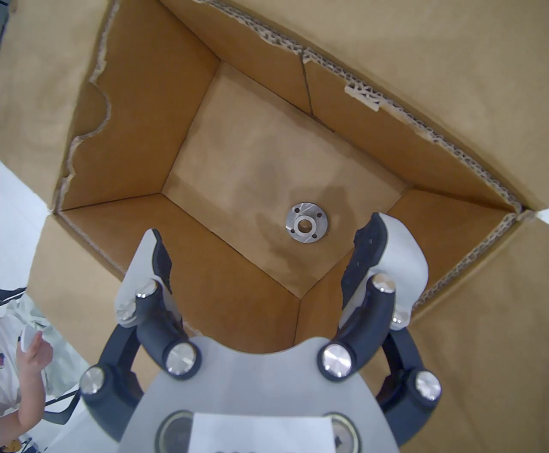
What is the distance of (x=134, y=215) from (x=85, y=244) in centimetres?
7.2

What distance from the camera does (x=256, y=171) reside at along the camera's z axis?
11.27 inches

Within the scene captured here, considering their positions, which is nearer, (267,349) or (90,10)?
(90,10)

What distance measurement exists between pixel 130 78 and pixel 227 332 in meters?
0.261

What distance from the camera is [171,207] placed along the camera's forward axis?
323 millimetres

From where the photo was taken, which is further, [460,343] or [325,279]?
[325,279]

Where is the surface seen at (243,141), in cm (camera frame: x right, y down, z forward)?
(-3.3, -10.7, 28.0)

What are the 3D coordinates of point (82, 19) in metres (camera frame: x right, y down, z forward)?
(-0.142, -0.154, 0.135)

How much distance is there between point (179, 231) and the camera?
0.289m

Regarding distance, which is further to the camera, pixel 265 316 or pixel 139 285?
pixel 265 316

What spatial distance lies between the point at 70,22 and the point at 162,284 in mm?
219

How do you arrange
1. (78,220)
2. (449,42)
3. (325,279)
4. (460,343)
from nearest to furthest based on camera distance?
1. (449,42)
2. (460,343)
3. (78,220)
4. (325,279)

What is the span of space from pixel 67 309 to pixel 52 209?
108mm

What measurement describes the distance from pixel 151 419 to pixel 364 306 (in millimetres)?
69

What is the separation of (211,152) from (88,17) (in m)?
0.181

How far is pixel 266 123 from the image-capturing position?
266 mm

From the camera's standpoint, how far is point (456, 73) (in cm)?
7.9

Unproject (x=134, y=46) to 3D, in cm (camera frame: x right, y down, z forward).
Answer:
(-11.4, -14.9, 16.4)

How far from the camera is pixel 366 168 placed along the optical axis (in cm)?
24.8

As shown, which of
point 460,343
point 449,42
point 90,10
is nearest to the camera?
point 449,42

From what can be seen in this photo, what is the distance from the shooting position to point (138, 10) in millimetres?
146

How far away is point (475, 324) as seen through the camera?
0.103 m

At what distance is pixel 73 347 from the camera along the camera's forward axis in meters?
0.213
